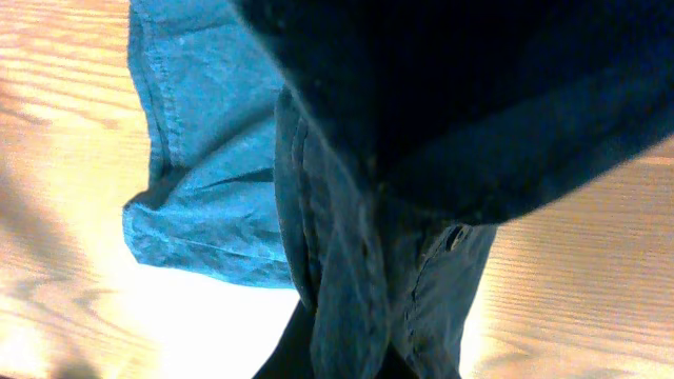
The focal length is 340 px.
Question: Quick one: point [529, 320] or point [78, 251], which is farther out from the camera?
Answer: point [78, 251]

Question: What's the depth of point [615, 308] in this frame in centimetres?
Answer: 27.4

Question: Give the depth of point [243, 122] relative to the camera. Answer in centimetres.
Answer: 27.7

Question: So how far away from us is point [170, 99] in this picture in centimetres?
Answer: 29.0

Question: If you measured straight from point [606, 300] to point [170, 99] with a ruler, what would you get in centimetres?
Answer: 39.7

